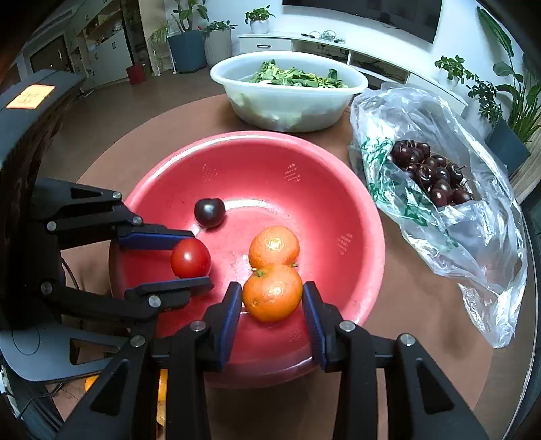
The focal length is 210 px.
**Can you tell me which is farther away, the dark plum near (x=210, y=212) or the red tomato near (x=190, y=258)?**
the dark plum

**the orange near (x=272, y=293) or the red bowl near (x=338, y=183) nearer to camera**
the orange

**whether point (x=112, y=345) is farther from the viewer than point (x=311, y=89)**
no

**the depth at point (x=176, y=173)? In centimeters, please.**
about 16.3 centimetres

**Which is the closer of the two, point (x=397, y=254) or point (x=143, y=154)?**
point (x=397, y=254)

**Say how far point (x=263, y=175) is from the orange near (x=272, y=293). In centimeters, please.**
about 12.0 centimetres

